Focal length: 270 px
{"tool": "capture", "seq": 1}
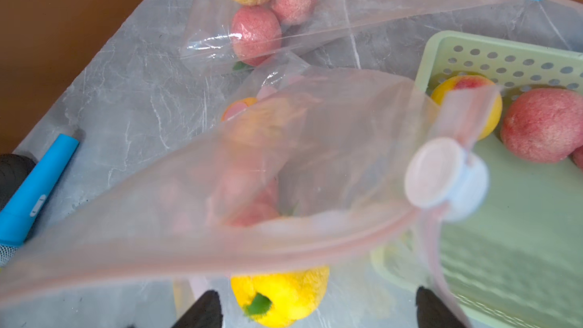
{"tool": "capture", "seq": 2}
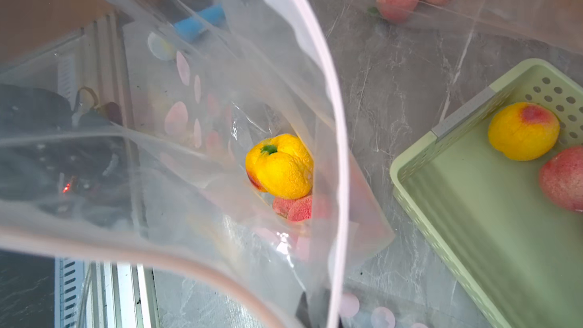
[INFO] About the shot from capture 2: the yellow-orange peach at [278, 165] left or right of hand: Left.
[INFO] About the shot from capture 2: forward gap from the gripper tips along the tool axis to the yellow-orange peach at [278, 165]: 18 cm.
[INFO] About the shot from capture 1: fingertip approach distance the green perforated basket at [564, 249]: 12 cm.
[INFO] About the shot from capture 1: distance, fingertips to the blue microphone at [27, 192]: 41 cm.
